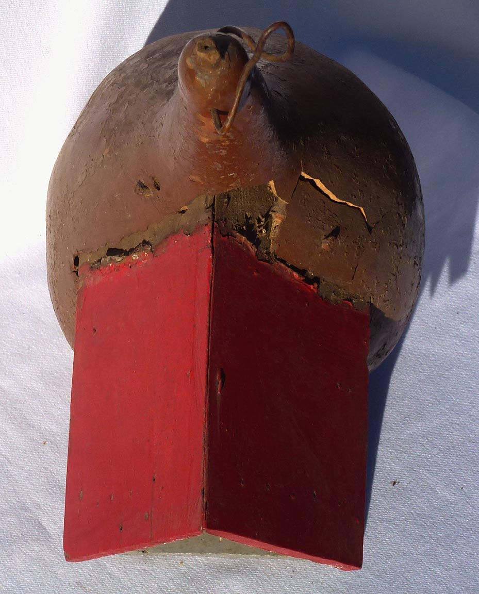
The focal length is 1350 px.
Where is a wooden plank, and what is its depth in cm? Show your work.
Position in the image: (284, 413)
Opposite edges: (244, 244), (306, 558)
Size in pixels = sqrt((306 - 244)^2 + (558 - 244)^2) = 320 px
Real size: about 16.6 cm
Depth = focal length * real size / size in pixels = 1350 * 16.6 / 320 = 70.0 cm
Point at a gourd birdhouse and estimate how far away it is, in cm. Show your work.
Position in the image: (230, 293)
Opposite edges: (209, 546), (250, 31)
Size in pixels = sqrt((250 - 209)^2 + (546 - 31)^2) = 517 px
Real size: about 27.2 cm
Depth = focal length * real size / size in pixels = 1350 * 27.2 / 517 = 71.0 cm
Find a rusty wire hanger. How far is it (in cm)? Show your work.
Position in the image: (251, 63)
Opposite edges: (215, 129), (279, 20)
Size in pixels = sqrt((279 - 215)^2 + (129 - 20)^2) = 126 px
Real size: about 5.7 cm
Depth = focal length * real size / size in pixels = 1350 * 5.7 / 126 = 61.1 cm
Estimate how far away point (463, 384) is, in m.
0.89
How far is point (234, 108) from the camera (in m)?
0.62
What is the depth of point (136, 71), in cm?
76.0
